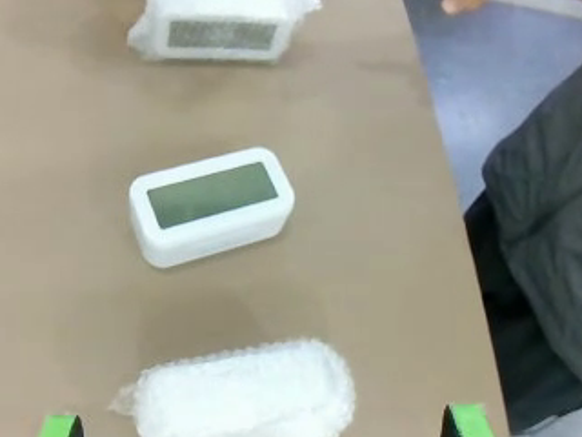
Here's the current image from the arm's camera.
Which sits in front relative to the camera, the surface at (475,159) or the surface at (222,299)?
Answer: The surface at (222,299).
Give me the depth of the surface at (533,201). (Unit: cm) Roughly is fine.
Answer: 75cm.
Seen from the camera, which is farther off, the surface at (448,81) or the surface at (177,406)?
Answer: The surface at (448,81).
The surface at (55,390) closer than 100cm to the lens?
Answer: Yes.
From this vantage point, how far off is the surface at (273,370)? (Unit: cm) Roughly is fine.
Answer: 46cm.
